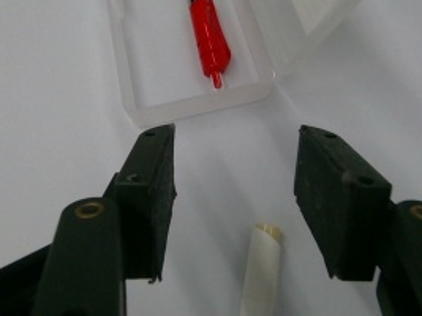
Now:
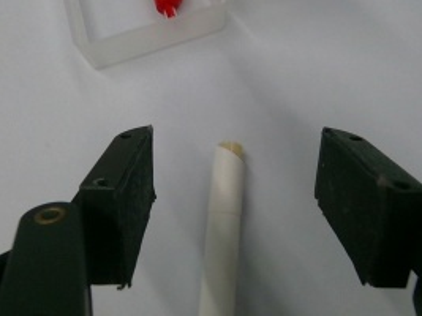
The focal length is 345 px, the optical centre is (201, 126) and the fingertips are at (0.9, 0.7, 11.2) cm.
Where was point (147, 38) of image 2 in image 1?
[193, 105]
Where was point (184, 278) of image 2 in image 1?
out of view
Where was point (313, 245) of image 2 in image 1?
out of view
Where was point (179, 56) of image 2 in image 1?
[221, 122]
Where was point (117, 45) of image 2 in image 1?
[164, 110]
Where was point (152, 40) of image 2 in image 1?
[197, 106]
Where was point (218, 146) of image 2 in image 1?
[257, 226]
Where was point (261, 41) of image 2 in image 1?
[303, 115]
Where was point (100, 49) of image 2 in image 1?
[146, 115]
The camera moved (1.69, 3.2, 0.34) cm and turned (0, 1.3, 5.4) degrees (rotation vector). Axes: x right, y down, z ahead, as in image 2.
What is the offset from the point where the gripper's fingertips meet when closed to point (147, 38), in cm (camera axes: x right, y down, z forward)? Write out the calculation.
In image 1: (193, 105)
Lens distortion: small
Corrected for the turn = (193, 105) rotated by (0, -1.3, -5.4) degrees = (183, 106)
Disparity in y = 106 − 38 = 68 px
Pixels from centre = 106 − 126 = -20 px
Depth = (focal length × move down − pixels from centre × move ahead) / disparity = (345 × 3.2 − (-20) × 0.34) / 68 = (1104 − (-6.8)) / 68 = 1110.8 / 68 = 16.3 cm
Right of the camera = (x − centre x) × depth / focal length = (147 − 201) × 16.3 / 345 = -2.6 cm
Down from the camera = (y − centre y) × depth / focal length = (38 − 126) × 16.3 / 345 = -4.2 cm
Offset = (right, down, depth) − fingertips = (-2.6, -4.2, 16.3) − (0.9, 0.7, 11.2) = (-3.5, -4.9, 5.1) cm
Would the fingertips close on that exact spot? no
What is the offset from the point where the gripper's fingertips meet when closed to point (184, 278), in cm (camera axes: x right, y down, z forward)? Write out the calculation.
In image 1: out of view, so can't triangulate
Estimated depth ≈ 13.1 cm
Right of the camera = (x − centre x) × depth / focal length = (184 − 201) × 13.1 / 345 = -0.6 cm
Down from the camera = (y − centre y) × depth / focal length = (278 − 126) × 13.1 / 345 = 5.8 cm
Offset = (right, down, depth) − fingertips = (-0.6, 5.8, 13.1) − (0.9, 0.7, 11.2) = (-1.5, 5.1, 1.9) cm
Would the fingertips close on that exact spot? no
